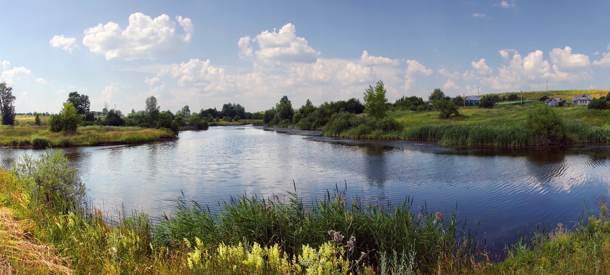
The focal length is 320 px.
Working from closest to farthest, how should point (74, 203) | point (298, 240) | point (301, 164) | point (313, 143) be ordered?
1. point (298, 240)
2. point (74, 203)
3. point (301, 164)
4. point (313, 143)

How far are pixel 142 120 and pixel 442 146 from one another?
187 ft

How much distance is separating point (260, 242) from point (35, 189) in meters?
5.93

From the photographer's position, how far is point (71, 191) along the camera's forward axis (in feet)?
27.7

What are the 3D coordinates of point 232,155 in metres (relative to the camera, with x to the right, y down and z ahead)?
(-5.91, 1.45, 25.91)

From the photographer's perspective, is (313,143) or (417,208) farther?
(313,143)

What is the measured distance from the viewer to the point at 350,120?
148 feet

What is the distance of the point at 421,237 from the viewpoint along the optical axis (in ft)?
17.5

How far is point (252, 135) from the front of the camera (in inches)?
2088

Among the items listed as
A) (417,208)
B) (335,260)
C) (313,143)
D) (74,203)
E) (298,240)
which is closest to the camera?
(335,260)

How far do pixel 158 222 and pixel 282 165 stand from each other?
11.5 m

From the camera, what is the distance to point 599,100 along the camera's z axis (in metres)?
43.2

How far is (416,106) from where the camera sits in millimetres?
71375

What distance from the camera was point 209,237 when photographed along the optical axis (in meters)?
5.63

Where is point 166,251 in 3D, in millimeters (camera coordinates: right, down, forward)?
(-2443, 2010, 5629)

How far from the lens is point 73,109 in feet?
130

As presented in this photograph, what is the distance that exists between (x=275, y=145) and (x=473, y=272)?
101 feet

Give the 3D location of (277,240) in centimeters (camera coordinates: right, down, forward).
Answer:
(-46, 175, 544)

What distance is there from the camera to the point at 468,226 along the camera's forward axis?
8.30 meters

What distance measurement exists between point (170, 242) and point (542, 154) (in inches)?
964

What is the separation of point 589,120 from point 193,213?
146 feet

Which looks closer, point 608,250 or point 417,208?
point 608,250
